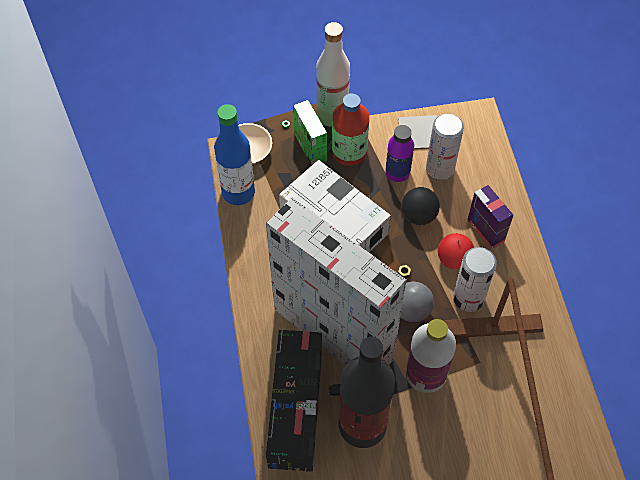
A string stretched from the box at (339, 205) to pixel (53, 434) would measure 64 cm.
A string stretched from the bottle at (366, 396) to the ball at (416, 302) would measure 27 cm.
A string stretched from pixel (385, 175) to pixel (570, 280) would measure 111 cm.
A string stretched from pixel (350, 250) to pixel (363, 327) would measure 12 cm.
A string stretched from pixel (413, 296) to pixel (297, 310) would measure 19 cm.
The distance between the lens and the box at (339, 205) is 159 cm.
